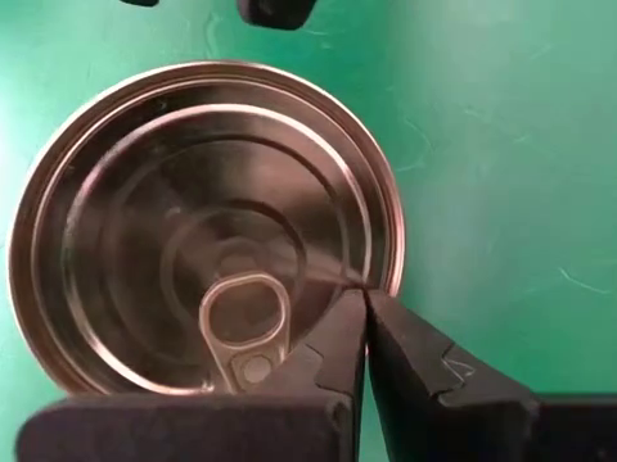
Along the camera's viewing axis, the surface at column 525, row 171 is 13.9 centimeters out.
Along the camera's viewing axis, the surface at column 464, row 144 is 14.3 centimeters out.
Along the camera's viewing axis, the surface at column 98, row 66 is 17.2 centimeters out.
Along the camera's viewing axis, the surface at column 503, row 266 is 13.5 centimeters out.
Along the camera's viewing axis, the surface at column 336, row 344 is 7.3 centimeters out.
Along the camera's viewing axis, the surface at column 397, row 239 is 11.8 centimeters out.
